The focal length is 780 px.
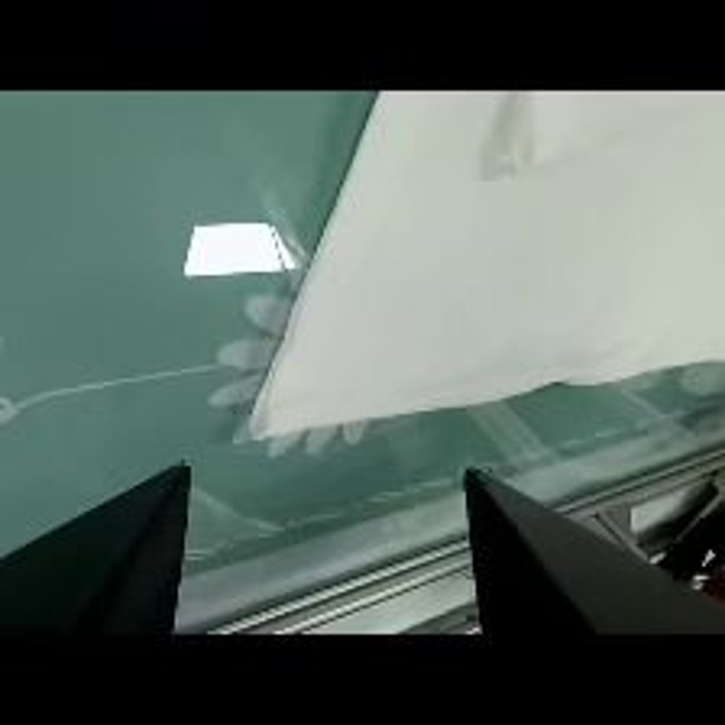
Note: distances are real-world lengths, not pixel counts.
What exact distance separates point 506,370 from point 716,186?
0.124 m

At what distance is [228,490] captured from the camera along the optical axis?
0.314 m

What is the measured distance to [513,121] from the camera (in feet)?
0.840

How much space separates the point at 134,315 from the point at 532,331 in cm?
19.1

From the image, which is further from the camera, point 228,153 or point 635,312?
point 635,312

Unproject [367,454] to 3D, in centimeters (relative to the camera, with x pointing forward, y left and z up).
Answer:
(35.0, -1.3, -3.6)

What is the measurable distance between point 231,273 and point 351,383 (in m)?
0.085

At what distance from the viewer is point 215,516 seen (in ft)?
1.057

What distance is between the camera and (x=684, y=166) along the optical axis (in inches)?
12.82

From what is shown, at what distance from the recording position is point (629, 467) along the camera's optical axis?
1.784ft

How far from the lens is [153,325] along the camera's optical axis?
0.236m

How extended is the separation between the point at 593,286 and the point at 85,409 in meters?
0.229

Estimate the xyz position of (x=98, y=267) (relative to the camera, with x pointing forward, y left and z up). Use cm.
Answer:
(21.3, 6.5, 3.0)

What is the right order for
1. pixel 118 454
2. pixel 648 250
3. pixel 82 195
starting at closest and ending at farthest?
pixel 82 195 → pixel 118 454 → pixel 648 250

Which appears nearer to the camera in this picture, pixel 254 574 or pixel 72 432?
pixel 72 432

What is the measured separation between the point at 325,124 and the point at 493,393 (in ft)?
0.614

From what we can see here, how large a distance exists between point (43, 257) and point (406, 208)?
0.381 feet

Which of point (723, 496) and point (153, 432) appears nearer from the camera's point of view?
point (153, 432)

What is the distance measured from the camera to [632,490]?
0.569 meters

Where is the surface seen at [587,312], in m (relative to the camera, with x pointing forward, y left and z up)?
(0.365, -0.117, 0.030)

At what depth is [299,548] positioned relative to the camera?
0.379m

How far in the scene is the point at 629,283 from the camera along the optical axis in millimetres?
366

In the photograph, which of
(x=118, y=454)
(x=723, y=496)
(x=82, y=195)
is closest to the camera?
(x=82, y=195)
